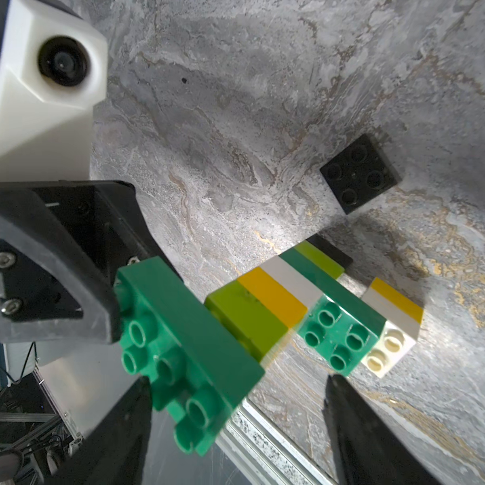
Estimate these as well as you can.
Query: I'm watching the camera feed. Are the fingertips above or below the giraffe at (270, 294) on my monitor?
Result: below
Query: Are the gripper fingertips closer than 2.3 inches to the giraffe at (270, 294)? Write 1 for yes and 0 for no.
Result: 1
